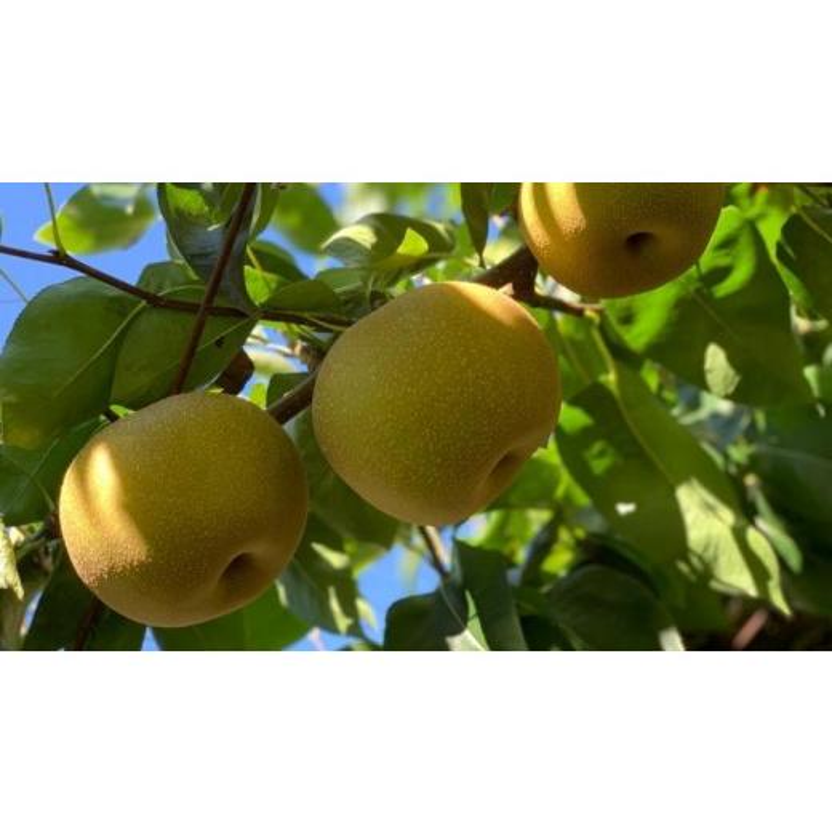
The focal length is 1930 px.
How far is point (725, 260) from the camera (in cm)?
74.8
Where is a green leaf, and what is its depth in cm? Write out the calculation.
Pixel: (663, 490)
Opposite edges: (576, 397), (781, 608)
Span in pixels = √((781 - 576)² + (608 - 397)²) = 294 px
True span ≈ 12.8 cm
Distance from the camera = focal length × true span / span in pixels = 1930 × 12.8 / 294 = 84.0 cm
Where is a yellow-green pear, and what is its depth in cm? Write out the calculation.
Pixel: (184, 508)
Opposite edges: (76, 565), (296, 450)
Span in pixels = √((296 - 76)² + (565 - 450)²) = 248 px
True span ≈ 7.7 cm
Distance from the camera = focal length × true span / span in pixels = 1930 × 7.7 / 248 = 59.9 cm
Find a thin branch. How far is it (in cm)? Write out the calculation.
Pixel: (213, 285)
Opposite edges: (172, 394), (252, 183)
Span in pixels = √((252 - 172)² + (394 - 183)²) = 226 px
True span ≈ 7.7 cm
Distance from the camera = focal length × true span / span in pixels = 1930 × 7.7 / 226 = 65.8 cm
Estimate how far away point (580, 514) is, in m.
0.956
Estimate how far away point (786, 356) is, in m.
0.764
